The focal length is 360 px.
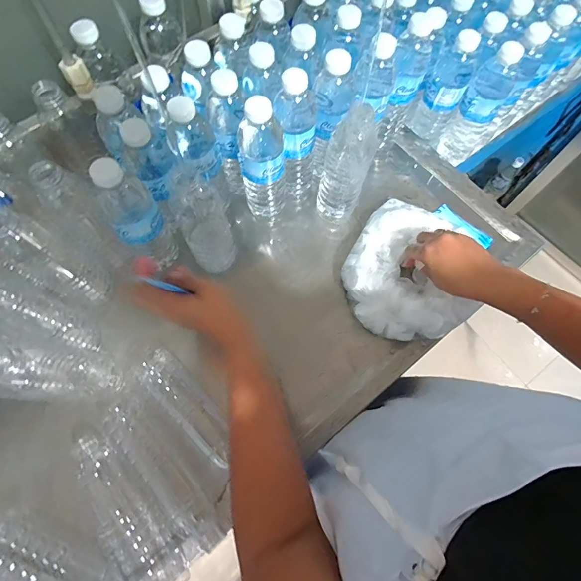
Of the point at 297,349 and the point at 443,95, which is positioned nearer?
the point at 297,349

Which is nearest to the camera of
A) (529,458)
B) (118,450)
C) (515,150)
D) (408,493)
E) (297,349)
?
(529,458)

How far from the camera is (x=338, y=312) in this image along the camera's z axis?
0.543m

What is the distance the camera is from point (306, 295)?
55.2 centimetres

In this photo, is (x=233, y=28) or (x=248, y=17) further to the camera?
(x=248, y=17)

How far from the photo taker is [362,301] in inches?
20.07

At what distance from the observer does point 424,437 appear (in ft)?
0.941

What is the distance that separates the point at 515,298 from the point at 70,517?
59.4 cm

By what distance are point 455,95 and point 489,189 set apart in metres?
1.126

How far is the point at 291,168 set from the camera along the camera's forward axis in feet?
1.806

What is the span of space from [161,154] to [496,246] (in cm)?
52.2

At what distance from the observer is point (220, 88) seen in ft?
1.435

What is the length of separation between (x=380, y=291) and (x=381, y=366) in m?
0.111

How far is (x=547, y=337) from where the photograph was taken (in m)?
0.406

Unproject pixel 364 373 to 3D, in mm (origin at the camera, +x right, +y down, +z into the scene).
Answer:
(106, 119, 516)

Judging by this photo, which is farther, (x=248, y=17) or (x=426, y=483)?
(x=248, y=17)

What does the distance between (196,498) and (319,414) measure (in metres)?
0.182

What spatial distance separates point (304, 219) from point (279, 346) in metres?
0.224

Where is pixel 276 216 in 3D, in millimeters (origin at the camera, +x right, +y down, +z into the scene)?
(-23, -122, 596)

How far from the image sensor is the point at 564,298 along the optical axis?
387mm

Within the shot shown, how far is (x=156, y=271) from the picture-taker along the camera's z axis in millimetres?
548

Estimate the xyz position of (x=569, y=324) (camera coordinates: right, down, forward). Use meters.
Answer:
(0.293, 0.036, 0.379)

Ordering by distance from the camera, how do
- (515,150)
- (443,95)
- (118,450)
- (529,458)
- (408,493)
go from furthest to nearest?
1. (515,150)
2. (443,95)
3. (118,450)
4. (408,493)
5. (529,458)
